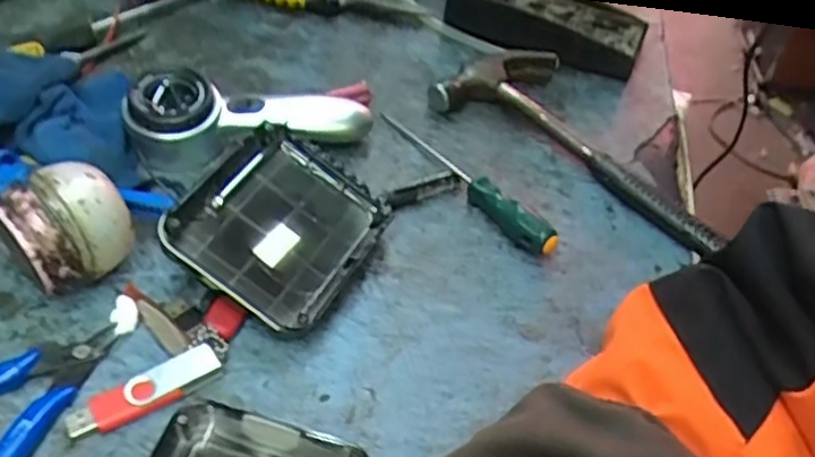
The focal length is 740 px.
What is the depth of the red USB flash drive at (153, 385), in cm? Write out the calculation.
Endpoints: (67, 432), (218, 358)
True size ≈ 8.2 cm
Apparent size = √((218 - 67)² + (432 - 358)²) = 168 px
Depth = focal length × true size / apparent size = 740 × 8.2 / 168 = 36.1 cm
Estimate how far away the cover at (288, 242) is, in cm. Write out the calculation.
Endpoints: (194, 186), (336, 298)
True size ≈ 10.1 cm
Apparent size = √((336 - 194)² + (298 - 186)²) = 181 px
Depth = focal length × true size / apparent size = 740 × 10.1 / 181 = 41.3 cm
